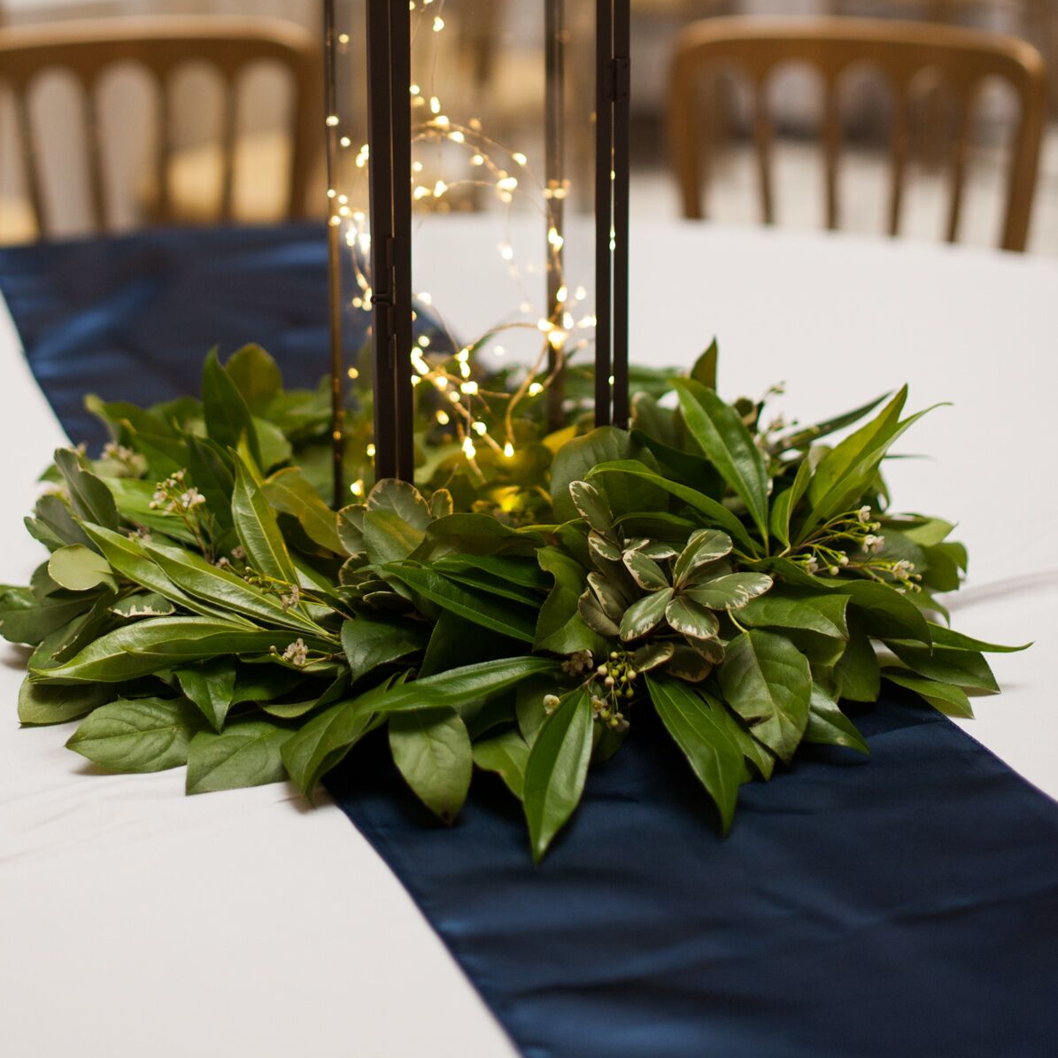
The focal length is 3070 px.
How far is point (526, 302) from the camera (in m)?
1.803
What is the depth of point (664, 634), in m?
1.643
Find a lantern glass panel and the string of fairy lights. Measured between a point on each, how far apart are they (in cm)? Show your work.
Lantern glass panel: pixel (347, 197), depth ≈ 178.6 cm
String of fairy lights: pixel (460, 190), depth ≈ 176.0 cm
Gap in the image plane ≈ 6.6 cm
Depth gap = 178.6 - 176.0 = 2.6 cm
Total distance = sqrt(gap in the image plane^2 + depth gap^2) = sqrt(6.6^2 + 2.6^2) = 7.1 cm
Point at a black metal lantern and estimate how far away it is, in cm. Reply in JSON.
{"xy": [471, 111], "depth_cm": 179.0}
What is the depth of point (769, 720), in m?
1.603
